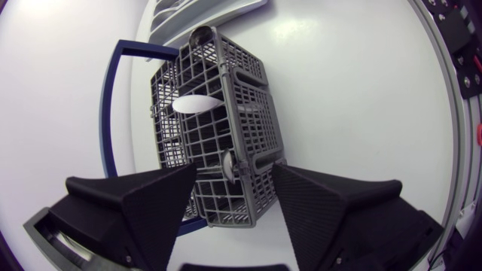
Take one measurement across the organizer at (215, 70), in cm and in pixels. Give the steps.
Physical size ≈ 18.0 cm
Edges: (156, 137), (277, 119)
Apparent size = √((277 − 156)² + (137 − 119)²) = 122 px
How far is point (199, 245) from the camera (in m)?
0.363
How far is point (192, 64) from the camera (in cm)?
18.7
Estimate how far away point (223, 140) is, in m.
0.164
